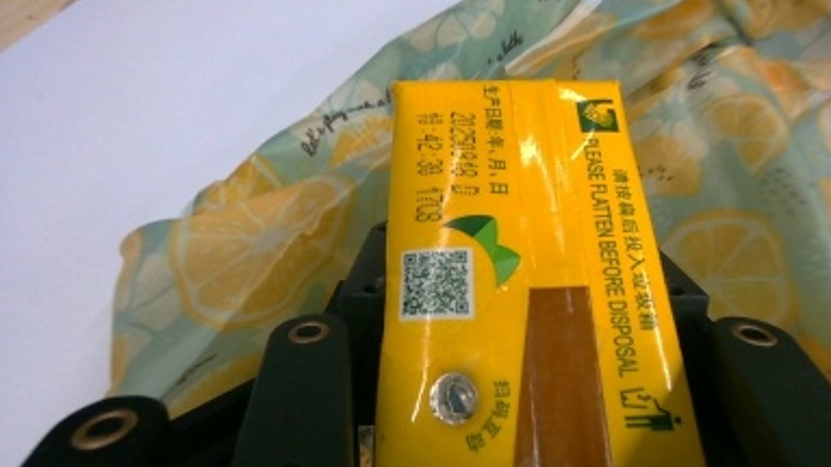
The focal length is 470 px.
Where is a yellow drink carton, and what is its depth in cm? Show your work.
Position in the image: (532, 279)
Edges: (387, 282), (662, 282)
Span in pixels = 662 - 387 = 275 px
True span ≈ 4.3 cm
Distance = focal length × true span / span in pixels = 470 × 4.3 / 275 = 7.3 cm
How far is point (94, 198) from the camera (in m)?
0.205
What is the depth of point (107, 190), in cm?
20.7
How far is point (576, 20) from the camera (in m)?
0.170
